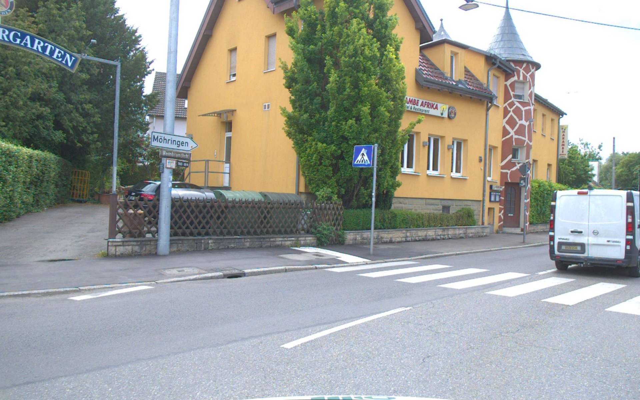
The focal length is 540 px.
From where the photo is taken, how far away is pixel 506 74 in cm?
2659

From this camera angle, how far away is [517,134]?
26.6 m

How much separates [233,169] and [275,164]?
3.01m

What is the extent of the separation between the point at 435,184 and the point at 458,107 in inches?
138

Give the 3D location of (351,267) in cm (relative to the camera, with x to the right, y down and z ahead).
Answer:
(63, 161, 1284)

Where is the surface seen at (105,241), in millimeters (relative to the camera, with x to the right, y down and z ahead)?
(-5747, 1128, 14083)

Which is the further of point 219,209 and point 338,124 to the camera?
point 338,124

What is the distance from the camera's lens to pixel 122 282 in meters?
9.42

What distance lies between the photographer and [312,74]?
16.8m

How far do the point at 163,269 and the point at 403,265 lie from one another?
6.05 m

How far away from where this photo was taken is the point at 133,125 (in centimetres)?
2659

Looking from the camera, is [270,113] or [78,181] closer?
[270,113]

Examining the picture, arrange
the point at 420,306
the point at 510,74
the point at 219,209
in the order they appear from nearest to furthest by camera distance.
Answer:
the point at 420,306
the point at 219,209
the point at 510,74

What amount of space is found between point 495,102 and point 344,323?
1929cm

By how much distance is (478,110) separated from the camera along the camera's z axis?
24.2 meters

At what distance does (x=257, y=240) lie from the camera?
14.2 meters

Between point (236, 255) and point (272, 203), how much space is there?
2.59 meters

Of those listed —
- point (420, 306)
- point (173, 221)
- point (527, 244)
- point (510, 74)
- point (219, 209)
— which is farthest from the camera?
point (510, 74)

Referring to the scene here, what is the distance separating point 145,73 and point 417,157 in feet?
48.9

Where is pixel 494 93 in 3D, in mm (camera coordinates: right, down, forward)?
(8109, -4709, 25791)

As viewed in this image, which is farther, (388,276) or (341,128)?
(341,128)

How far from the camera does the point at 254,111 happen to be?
20854 millimetres

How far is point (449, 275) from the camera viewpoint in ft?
38.9
